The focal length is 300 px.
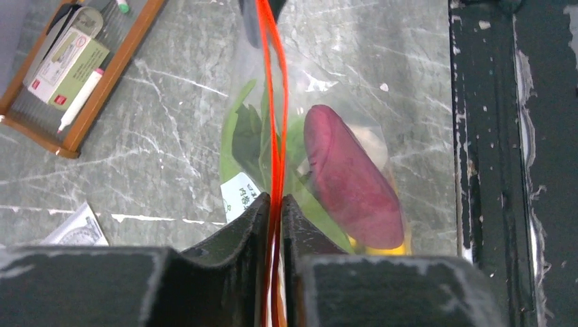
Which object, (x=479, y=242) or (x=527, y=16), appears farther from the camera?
(x=527, y=16)

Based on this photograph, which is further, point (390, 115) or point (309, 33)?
point (309, 33)

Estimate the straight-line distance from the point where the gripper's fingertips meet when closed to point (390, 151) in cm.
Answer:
22.1

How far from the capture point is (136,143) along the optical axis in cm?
41.8

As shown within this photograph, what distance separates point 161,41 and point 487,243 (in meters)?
0.499

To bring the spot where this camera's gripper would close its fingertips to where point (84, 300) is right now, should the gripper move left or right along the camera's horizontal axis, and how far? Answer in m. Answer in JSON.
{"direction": "left", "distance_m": 0.017}

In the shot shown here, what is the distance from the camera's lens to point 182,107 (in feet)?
1.351

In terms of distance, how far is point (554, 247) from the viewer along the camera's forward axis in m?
0.272

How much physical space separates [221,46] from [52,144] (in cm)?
27.3

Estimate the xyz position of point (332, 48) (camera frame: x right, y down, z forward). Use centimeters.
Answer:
(5.7, -15.0, 37.4)

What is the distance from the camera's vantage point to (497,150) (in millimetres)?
303

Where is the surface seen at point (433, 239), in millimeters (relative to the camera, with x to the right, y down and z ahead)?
(151, 77, 303)

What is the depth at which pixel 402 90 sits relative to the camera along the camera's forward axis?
0.342m

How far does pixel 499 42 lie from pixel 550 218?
7.62 inches

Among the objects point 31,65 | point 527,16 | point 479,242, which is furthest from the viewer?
point 31,65

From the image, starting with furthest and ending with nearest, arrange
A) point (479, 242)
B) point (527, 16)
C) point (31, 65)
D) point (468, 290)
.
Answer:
1. point (31, 65)
2. point (527, 16)
3. point (479, 242)
4. point (468, 290)

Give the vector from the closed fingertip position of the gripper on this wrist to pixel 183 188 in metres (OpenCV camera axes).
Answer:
(-0.132, 0.013, 0.236)

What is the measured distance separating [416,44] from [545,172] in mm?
191

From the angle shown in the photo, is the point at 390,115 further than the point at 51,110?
No

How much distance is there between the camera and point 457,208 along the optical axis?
30.3 centimetres

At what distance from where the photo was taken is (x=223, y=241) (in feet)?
0.290

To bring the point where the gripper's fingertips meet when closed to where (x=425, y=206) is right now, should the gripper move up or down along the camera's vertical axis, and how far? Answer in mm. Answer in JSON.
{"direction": "down", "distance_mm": 27}

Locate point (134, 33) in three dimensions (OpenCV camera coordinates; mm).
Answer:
(-228, -196, 433)

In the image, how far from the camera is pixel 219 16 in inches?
16.86

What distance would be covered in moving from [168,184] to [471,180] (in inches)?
14.25

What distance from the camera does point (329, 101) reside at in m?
0.359

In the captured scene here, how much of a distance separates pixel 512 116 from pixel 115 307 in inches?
14.91
